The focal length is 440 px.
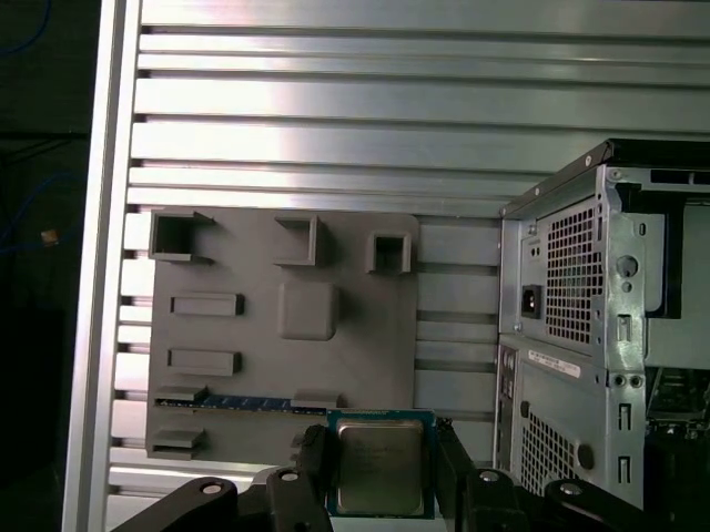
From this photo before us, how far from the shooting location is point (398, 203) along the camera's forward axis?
366 millimetres

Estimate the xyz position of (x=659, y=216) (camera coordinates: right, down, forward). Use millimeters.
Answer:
(134, -24, 191)

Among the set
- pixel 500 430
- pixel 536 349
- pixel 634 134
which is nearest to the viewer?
pixel 536 349

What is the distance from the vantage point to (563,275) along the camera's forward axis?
0.268 metres

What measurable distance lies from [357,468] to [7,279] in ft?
4.901

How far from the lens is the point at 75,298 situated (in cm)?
124.0

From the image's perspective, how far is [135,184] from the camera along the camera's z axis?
38.0cm

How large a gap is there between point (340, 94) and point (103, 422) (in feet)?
1.129

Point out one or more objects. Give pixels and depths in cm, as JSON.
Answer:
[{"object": "cpu", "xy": [379, 467], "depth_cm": 14.7}, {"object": "grey fixture", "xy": [256, 388], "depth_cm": 35.8}]

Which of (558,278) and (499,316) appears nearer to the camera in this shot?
(558,278)

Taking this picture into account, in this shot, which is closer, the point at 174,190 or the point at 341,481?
the point at 341,481

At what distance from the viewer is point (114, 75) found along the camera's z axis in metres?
0.385

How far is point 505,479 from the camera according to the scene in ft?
0.347

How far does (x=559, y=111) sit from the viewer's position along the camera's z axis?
0.364 metres

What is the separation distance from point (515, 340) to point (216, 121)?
11.92 inches

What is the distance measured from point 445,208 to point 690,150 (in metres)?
0.188

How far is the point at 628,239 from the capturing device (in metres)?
0.189

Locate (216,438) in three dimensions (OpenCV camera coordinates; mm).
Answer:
(-114, 137, 357)
